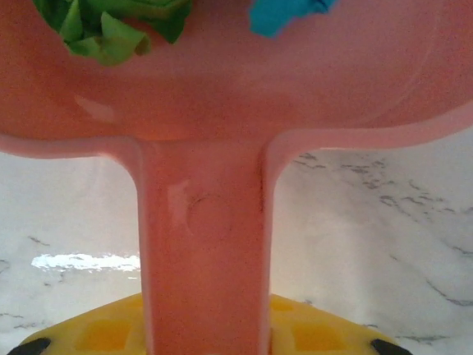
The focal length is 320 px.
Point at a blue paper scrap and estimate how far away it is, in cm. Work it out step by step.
Location: (292, 2)
Opposite edges: (250, 9), (328, 9)
Apparent size = 328 - 250 = 78 px
Real size ≈ 2.2 cm
Distance = focal length · real size / apparent size = 320 · 2.2 / 78 = 9.0 cm
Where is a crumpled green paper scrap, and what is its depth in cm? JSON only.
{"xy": [112, 16], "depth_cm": 8.7}
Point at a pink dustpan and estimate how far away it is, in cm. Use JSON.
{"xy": [210, 89], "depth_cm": 9.8}
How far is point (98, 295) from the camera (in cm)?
11.3
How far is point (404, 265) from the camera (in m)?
0.10
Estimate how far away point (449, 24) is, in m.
0.09
